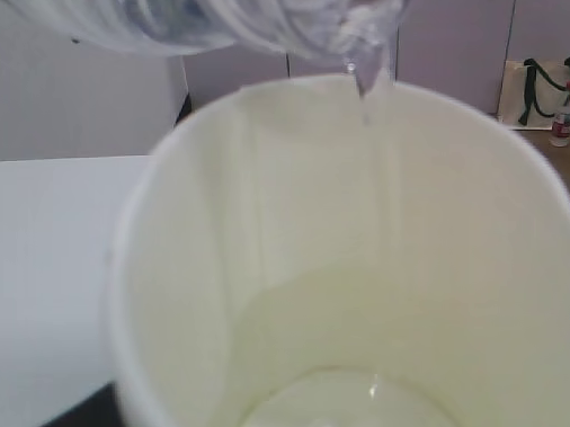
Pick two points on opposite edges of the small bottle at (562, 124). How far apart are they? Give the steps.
True size ≈ 15.7 cm
Endpoints: (558, 147), (566, 106)
Apparent size = sqrt((566 - 558)^2 + (147 - 106)^2) = 42 px
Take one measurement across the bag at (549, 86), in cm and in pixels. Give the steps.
True size ≈ 23.8 cm
Endpoints: (548, 128), (550, 62)
Apparent size = sqrt((550 - 548)^2 + (128 - 62)^2) = 66 px
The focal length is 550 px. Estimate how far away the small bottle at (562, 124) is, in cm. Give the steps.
Depth = focal length * true size / apparent size = 550 * 15.7 / 42 = 205.6 cm
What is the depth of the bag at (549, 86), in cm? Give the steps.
Depth = focal length * true size / apparent size = 550 * 23.8 / 66 = 198.3 cm
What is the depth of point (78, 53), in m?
1.146
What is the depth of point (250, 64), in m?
2.005
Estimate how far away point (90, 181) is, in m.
0.447
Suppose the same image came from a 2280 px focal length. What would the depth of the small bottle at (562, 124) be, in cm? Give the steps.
Depth = focal length * true size / apparent size = 2280 * 15.7 / 42 = 852.3 cm
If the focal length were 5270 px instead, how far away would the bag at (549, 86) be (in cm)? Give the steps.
Depth = focal length * true size / apparent size = 5270 * 23.8 / 66 = 1900.4 cm
